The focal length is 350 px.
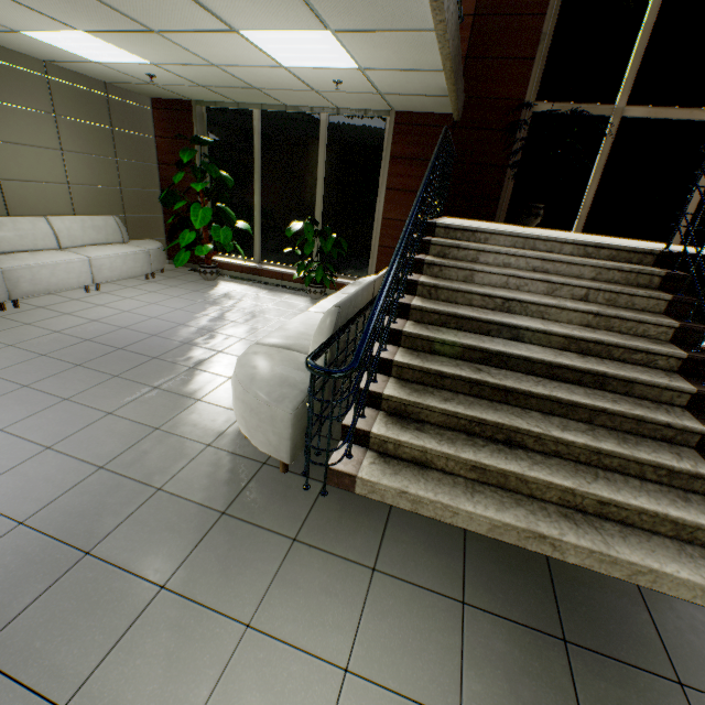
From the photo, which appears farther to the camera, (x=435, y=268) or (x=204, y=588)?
(x=435, y=268)

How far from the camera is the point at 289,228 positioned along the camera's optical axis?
6219 millimetres

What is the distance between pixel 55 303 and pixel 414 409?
566 cm

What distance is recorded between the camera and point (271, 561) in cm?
200

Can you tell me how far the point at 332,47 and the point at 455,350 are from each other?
335 centimetres

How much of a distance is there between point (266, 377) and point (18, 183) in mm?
5854

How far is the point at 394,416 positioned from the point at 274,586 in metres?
1.42

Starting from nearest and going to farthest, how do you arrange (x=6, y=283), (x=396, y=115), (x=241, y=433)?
(x=241, y=433) → (x=6, y=283) → (x=396, y=115)

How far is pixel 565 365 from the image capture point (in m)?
2.86

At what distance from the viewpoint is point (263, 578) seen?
190 centimetres

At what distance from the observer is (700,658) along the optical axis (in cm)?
177

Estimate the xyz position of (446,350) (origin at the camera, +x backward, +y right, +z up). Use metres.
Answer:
(-3.14, 0.84, 0.01)

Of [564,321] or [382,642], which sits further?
[564,321]

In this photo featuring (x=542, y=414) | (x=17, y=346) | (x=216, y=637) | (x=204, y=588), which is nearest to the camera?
(x=216, y=637)

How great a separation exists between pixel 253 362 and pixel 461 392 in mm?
1716

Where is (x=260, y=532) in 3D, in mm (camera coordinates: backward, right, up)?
(-2154, -562, -1101)

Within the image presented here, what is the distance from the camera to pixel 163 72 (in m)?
5.17

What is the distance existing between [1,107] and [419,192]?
6.18 m

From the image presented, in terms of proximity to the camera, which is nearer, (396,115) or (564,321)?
(564,321)

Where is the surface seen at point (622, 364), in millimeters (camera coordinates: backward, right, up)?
(-2973, 2281, -98)

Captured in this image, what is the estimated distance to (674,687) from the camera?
1645 mm

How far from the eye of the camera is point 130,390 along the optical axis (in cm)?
340

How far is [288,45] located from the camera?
3697 mm
